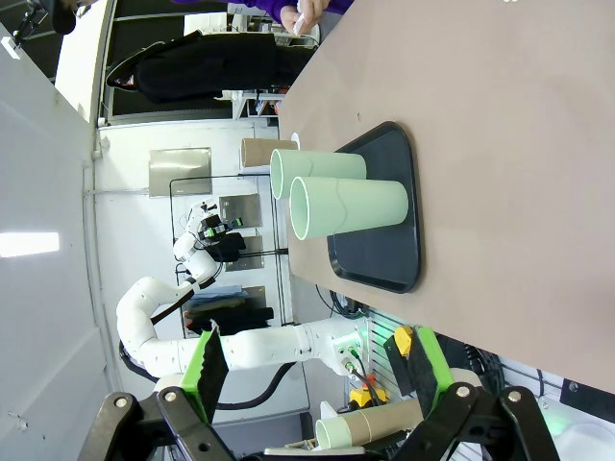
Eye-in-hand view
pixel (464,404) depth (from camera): 0.09 m
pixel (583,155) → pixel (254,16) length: 3.55 m
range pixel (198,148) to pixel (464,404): 4.44 m
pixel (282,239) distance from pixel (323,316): 1.31 m
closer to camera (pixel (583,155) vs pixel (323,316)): pixel (583,155)
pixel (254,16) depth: 2.94 m
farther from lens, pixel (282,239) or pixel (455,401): pixel (282,239)
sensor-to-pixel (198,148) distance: 4.10 m
